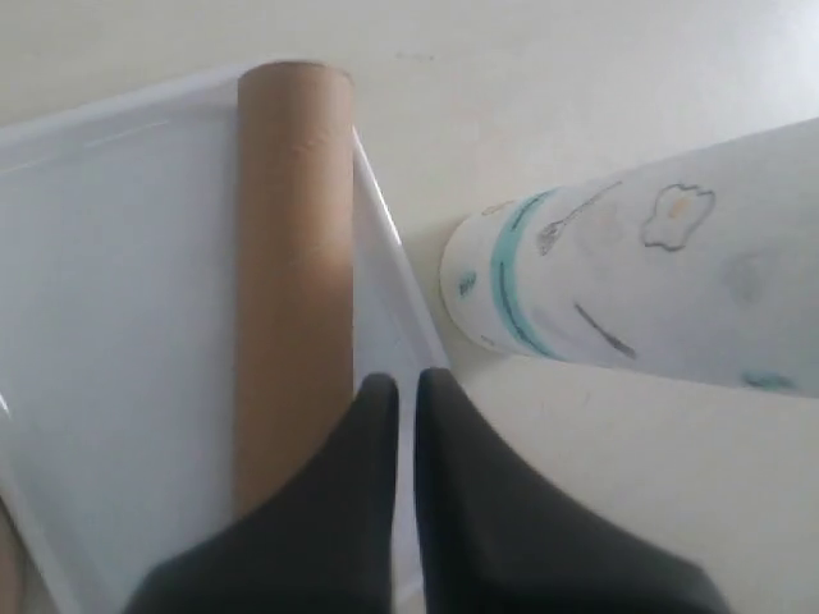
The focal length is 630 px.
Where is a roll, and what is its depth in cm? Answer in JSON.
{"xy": [294, 207], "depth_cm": 24.9}
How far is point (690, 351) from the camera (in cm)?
18.4
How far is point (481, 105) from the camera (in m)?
0.342
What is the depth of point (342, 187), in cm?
26.1
